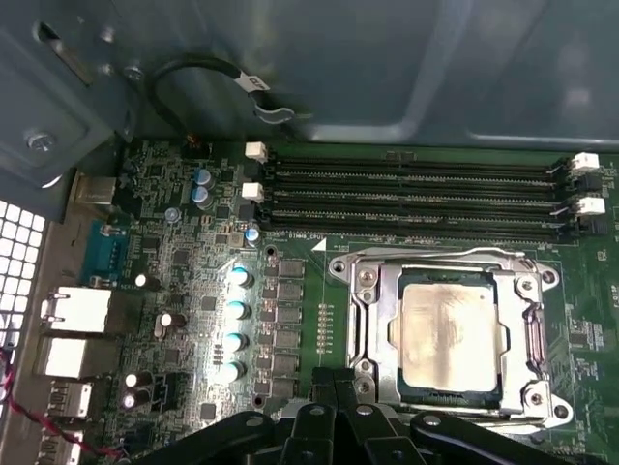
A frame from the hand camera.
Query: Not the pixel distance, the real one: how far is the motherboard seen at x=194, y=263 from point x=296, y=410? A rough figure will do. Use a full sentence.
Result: Going straight from the motherboard seen at x=194, y=263 to point x=296, y=410 covers 9 cm.
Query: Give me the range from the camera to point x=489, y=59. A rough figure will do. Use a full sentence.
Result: Point x=489, y=59 is at a depth of 13 cm.
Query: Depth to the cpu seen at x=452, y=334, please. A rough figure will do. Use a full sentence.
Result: The camera sees the cpu seen at x=452, y=334 at a depth of 16 cm.
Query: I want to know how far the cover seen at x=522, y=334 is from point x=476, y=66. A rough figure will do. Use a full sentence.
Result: Going straight from the cover seen at x=522, y=334 to point x=476, y=66 covers 11 cm.
